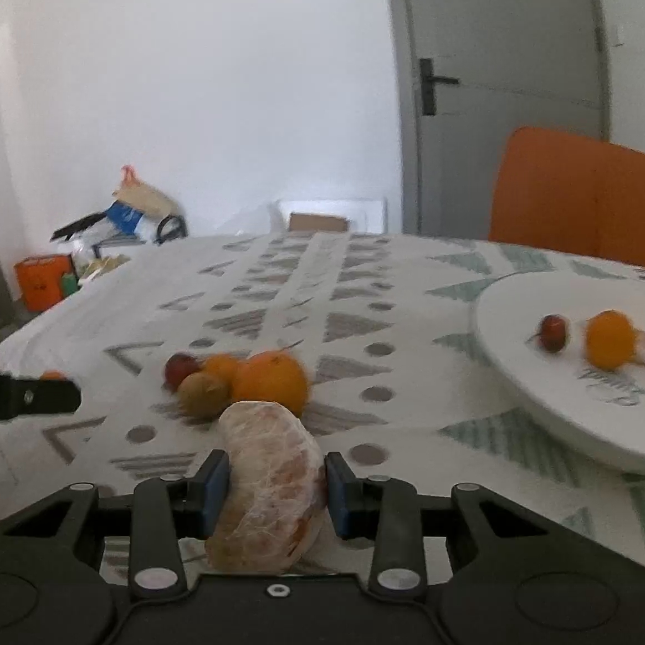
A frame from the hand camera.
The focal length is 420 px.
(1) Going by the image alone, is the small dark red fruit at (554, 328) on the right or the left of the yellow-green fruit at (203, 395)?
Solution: right
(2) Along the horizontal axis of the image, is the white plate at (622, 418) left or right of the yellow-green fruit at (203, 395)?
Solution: right
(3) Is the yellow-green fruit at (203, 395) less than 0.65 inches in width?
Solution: no
